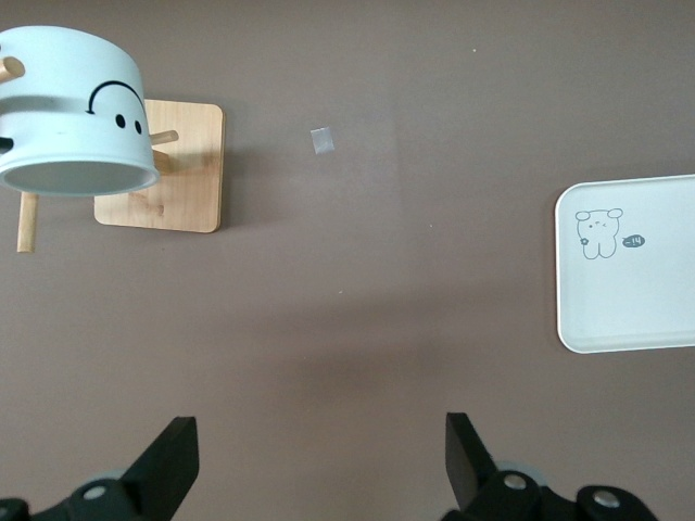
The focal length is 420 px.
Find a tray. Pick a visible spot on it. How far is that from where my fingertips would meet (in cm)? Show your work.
Where the fingertips would meet: at (324, 424), depth ~ 16.4 cm
Tray: at (623, 232), depth ~ 53.2 cm
Ahead = object depth - fingertip depth = 53.2 - 16.4 = 36.8 cm
Right of the fingertips ~ 35.8 cm
Down from the fingertips ~ -10.3 cm
Total distance = sqrt(ahead**2 + right**2 + down**2) = sqrt(36.8**2 + 35.8**2 + (-10.3)**2) = 52.4 cm
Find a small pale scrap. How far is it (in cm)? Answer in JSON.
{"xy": [321, 138], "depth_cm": 52.9}
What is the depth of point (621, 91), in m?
0.515
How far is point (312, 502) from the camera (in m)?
0.581
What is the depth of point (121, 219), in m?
0.532
